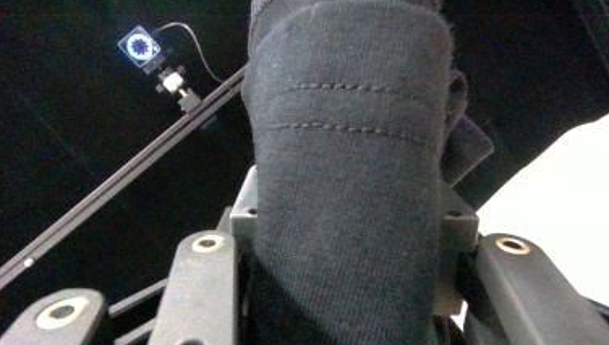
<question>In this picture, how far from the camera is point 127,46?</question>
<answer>Maybe 81.7cm.</answer>
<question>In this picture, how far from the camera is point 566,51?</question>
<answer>Maybe 109.0cm.</answer>
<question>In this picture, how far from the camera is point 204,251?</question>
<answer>Maybe 7.5cm.</answer>
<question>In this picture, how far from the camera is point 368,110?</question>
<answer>Maybe 6.7cm.</answer>
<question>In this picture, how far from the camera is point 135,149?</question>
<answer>Maybe 94.4cm.</answer>
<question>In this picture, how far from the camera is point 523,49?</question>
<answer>Maybe 107.0cm.</answer>
